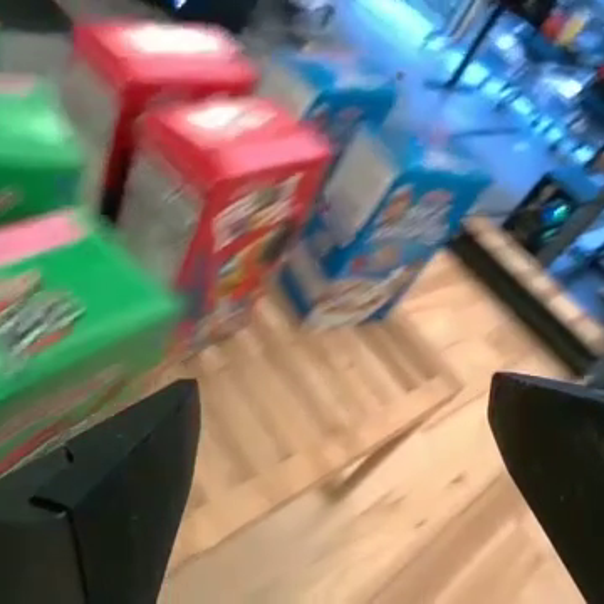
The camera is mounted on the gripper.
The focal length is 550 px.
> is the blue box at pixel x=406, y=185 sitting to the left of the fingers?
No.
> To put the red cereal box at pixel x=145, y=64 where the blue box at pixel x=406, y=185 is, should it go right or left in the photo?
Right.
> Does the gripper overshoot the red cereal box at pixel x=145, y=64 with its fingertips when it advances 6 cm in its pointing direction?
No.
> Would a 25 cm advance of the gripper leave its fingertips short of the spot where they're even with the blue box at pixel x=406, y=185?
No.
